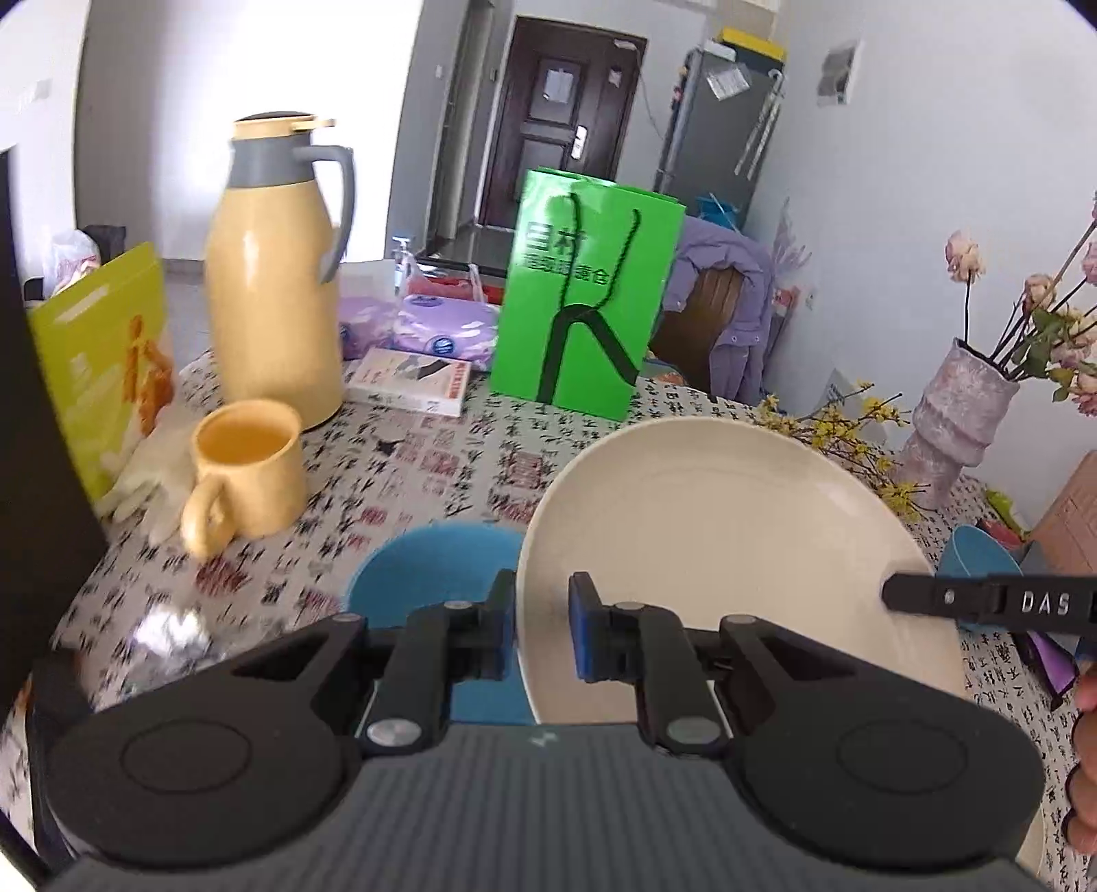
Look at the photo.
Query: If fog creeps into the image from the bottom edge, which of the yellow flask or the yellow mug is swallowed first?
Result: The yellow mug
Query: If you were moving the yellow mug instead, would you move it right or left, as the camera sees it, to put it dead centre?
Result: Right
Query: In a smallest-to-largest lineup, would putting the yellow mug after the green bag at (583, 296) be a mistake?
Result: Yes
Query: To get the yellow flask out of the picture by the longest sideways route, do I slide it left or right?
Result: Right
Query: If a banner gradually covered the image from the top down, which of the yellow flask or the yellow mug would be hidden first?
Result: The yellow flask
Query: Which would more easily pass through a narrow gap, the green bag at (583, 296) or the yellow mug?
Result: The yellow mug
